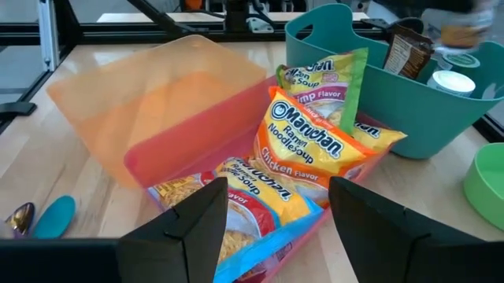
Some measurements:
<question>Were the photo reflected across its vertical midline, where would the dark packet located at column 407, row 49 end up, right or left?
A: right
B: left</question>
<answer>B</answer>
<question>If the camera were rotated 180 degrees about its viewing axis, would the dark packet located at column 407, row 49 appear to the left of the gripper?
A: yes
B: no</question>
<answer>A</answer>
